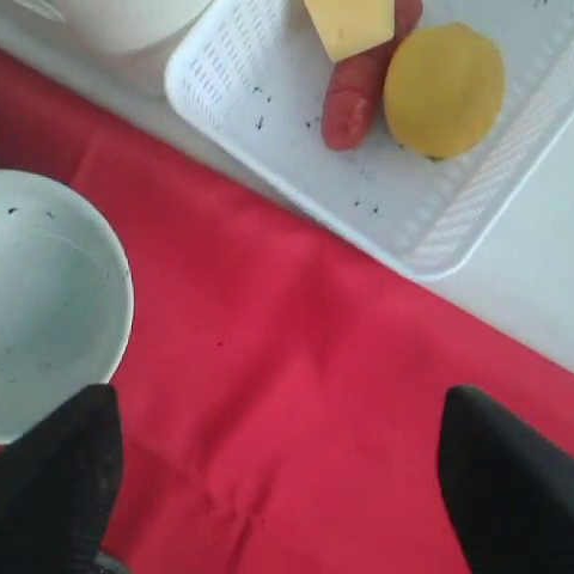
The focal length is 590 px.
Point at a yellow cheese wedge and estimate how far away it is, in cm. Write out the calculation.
Pixel: (350, 26)
Endpoints: (317, 31), (394, 31)
Span in the image = 394 - 317 = 77 px
True span ≈ 3.7 cm
Distance from the camera = focal length · true span / span in the image = 590 · 3.7 / 77 = 28.4 cm
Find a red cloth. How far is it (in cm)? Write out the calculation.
Pixel: (287, 371)
Endpoints: (115, 553), (300, 217)
Span in the image = √((300 - 115)² + (553 - 217)²) = 384 px
True span ≈ 20.3 cm
Distance from the camera = focal length · true span / span in the image = 590 · 20.3 / 384 = 31.2 cm
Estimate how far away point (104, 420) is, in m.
0.107
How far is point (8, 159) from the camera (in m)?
0.325
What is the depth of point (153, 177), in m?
0.318
